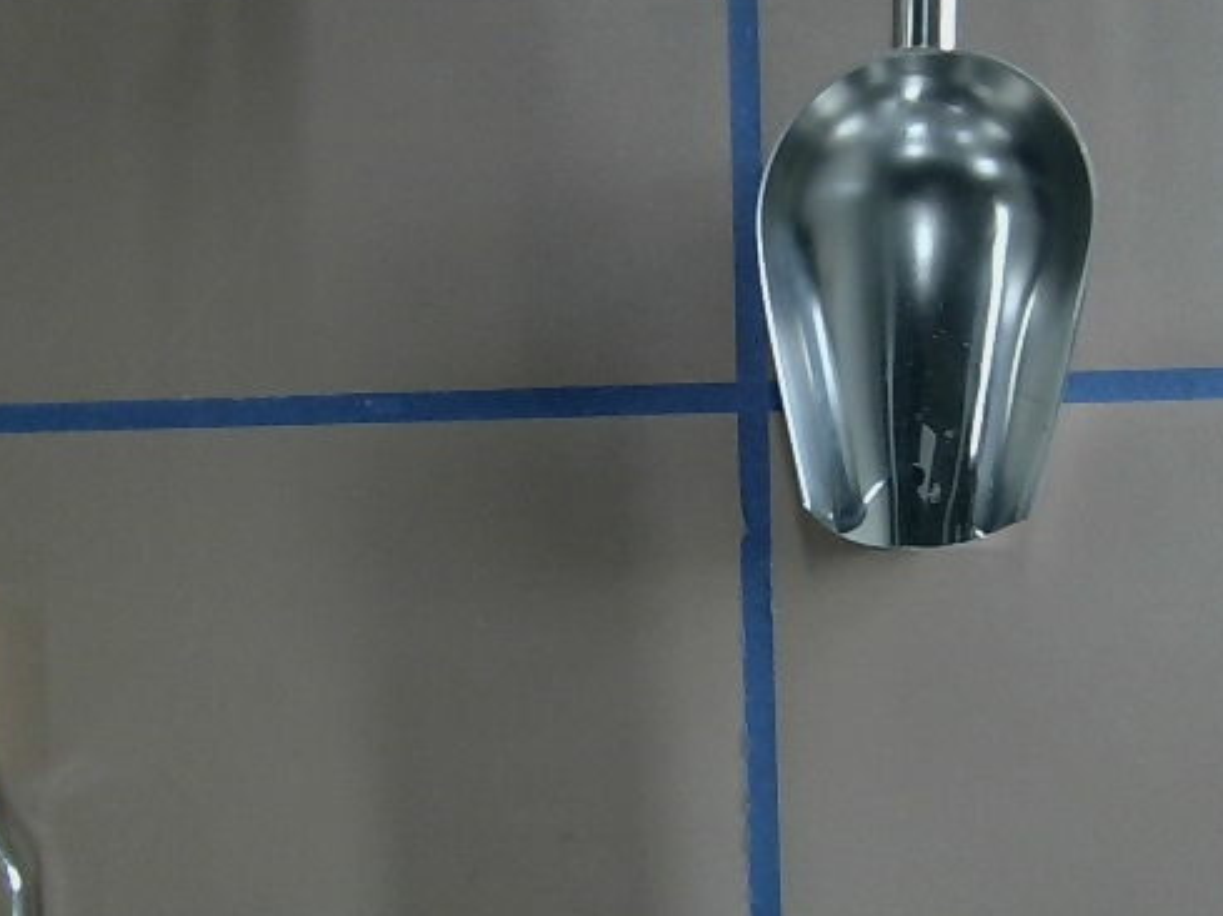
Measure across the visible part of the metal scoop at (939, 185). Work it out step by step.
Physical size ≈ 9.4 cm
Edges: (764, 185), (1091, 185)
Size in the image = 1091 - 764 = 327 px
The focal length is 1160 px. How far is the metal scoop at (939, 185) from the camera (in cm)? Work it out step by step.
Depth = focal length · physical size / size in the image = 1160 · 9.4 / 327 = 33.3 cm
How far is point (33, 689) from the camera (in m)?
0.38
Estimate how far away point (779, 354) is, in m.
0.35
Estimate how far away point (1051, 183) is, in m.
0.33
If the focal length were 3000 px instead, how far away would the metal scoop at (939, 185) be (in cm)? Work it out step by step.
Depth = focal length · physical size / size in the image = 3000 · 9.4 / 327 = 86.2 cm
